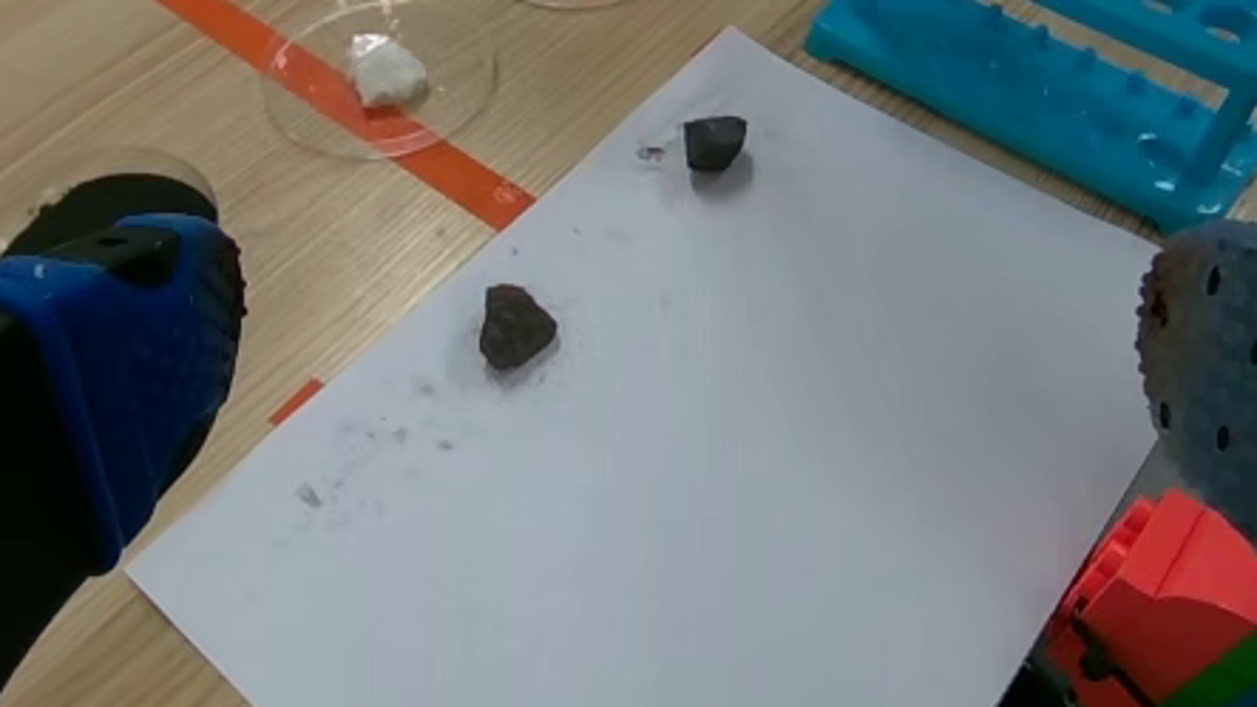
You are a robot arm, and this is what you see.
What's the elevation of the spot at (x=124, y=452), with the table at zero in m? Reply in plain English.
It's 0.219 m up.

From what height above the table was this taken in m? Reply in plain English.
The camera is at 0.305 m.

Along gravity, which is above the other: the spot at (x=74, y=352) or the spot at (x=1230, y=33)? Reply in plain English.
The spot at (x=74, y=352) is higher.

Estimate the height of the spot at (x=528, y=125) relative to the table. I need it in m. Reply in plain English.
It's 0.000 m up.

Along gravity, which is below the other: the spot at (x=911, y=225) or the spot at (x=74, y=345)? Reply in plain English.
It's the spot at (x=911, y=225).

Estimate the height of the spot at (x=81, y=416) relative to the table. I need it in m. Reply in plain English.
It's 0.228 m up.

